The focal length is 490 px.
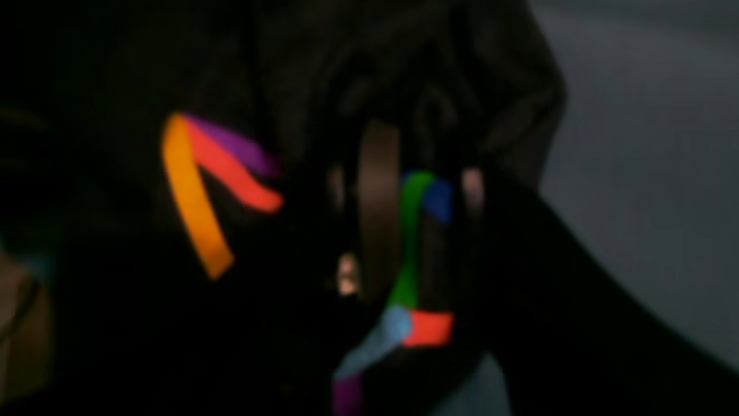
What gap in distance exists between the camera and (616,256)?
121 millimetres

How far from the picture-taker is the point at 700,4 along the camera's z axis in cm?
10.7

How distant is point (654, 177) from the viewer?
0.115 meters

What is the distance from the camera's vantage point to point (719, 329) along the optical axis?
11.0 centimetres

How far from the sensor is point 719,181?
108mm

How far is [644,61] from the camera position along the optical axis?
115 millimetres

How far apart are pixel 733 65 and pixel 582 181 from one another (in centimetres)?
4.4

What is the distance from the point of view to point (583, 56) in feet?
0.401

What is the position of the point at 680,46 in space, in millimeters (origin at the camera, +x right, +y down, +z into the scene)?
(76, -39, 110)

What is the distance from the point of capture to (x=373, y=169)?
0.089m

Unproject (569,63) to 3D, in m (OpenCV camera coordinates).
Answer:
(0.053, -0.038, 0.123)

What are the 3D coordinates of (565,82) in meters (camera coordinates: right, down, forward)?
(0.051, -0.032, 0.122)

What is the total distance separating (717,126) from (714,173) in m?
0.011

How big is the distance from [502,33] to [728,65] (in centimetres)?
5.3

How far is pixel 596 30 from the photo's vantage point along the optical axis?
0.121m
